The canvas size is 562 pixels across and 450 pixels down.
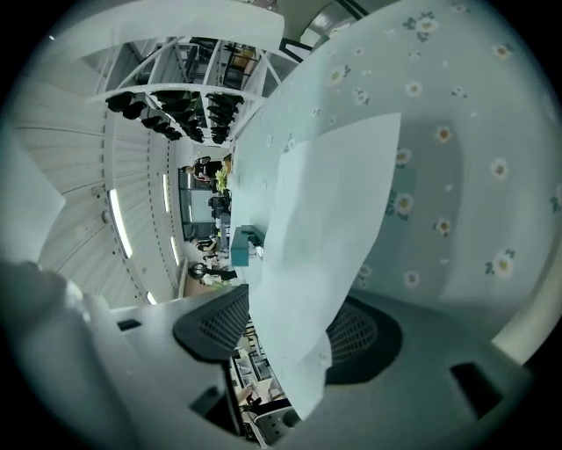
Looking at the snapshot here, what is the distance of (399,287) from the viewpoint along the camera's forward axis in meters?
0.054

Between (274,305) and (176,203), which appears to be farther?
(176,203)

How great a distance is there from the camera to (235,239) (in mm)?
215

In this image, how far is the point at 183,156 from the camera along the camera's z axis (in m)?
4.276

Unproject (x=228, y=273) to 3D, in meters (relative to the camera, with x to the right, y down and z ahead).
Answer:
(-0.509, 0.493, 1.142)

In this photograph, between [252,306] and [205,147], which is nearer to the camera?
[252,306]

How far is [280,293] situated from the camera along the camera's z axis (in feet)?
0.559

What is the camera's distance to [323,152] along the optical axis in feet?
0.316

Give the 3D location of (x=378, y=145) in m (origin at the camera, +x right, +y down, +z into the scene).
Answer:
(0.055, -0.044, 0.061)

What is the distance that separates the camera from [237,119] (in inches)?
48.23

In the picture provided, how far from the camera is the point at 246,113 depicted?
1074 mm

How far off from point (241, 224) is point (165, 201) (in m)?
5.560

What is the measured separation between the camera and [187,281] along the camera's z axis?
439.3cm

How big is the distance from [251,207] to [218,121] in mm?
1482

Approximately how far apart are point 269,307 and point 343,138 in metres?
0.274

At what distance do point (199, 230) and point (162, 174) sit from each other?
2.855 meters

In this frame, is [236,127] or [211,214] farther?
[211,214]
